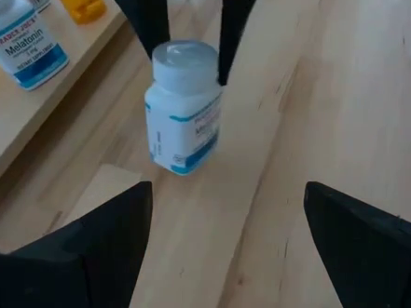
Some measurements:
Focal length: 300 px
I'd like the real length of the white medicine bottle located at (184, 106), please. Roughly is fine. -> about 0.09m
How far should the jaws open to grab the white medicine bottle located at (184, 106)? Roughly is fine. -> about 0.05m
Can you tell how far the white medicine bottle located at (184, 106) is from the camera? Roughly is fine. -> about 0.18m
